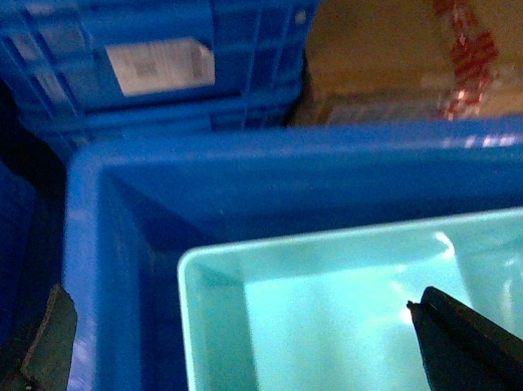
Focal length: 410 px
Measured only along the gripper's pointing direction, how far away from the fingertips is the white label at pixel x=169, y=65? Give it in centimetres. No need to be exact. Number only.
33
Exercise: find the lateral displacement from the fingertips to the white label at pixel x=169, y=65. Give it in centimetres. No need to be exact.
left 5
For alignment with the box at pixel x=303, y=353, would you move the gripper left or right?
right
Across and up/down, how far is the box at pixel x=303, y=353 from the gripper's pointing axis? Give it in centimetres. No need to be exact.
right 7, down 20
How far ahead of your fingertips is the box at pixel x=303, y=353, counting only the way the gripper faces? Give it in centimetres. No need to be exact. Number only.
16
